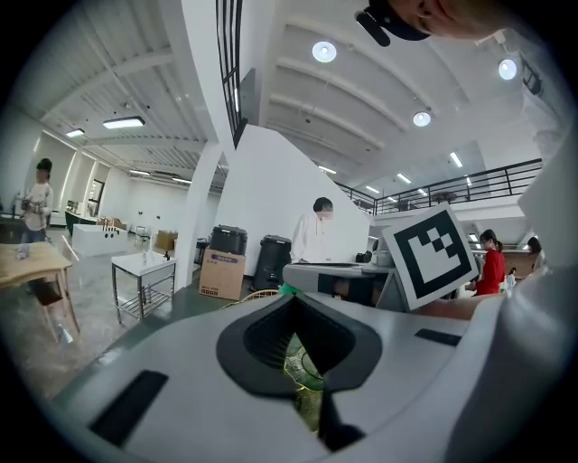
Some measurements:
Prompt: Depth to the spot at pixel (327,253), please. In m, please. Tell me briefly.
Response: 3.20 m.

Prompt: Please compare the spot at pixel (225,241) and the spot at pixel (349,235) and say which is nearer to the camera. Tell me briefly.
Response: the spot at pixel (225,241)

Prompt: Is it the spot at pixel (237,225) or the spot at pixel (331,193) that's farther from the camera? Tell me briefly.
Response: The spot at pixel (331,193), I'd say.

Prompt: Can you tell if the spot at pixel (345,124) is closer to the camera than the spot at pixel (338,260)?
Response: no

